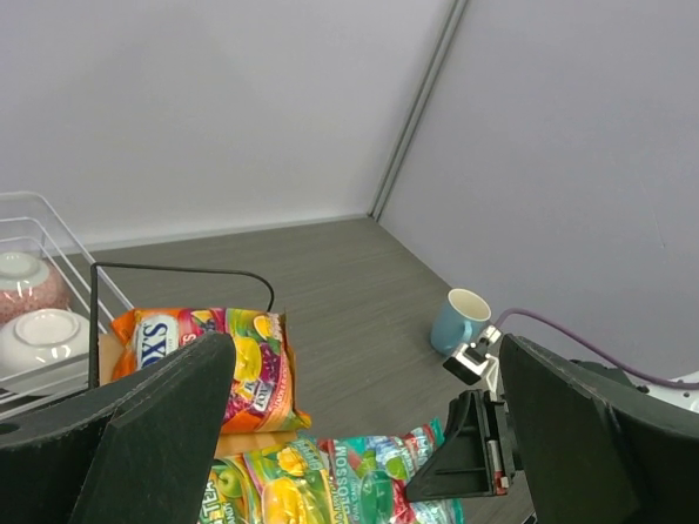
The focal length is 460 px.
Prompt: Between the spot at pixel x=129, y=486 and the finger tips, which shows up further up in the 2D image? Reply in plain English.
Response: In the 2D image, the finger tips appear further up.

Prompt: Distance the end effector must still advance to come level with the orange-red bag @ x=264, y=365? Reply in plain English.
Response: Approximately 125 millimeters.

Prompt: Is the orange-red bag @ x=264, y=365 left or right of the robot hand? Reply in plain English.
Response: Looks like left.

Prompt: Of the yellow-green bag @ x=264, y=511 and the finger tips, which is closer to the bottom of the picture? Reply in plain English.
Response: The yellow-green bag @ x=264, y=511 is closer to the bottom edge than the finger tips.

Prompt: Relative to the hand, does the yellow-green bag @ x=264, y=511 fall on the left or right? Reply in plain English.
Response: The yellow-green bag @ x=264, y=511? left.

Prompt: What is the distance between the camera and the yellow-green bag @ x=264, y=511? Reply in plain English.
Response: It's 314 millimeters away.

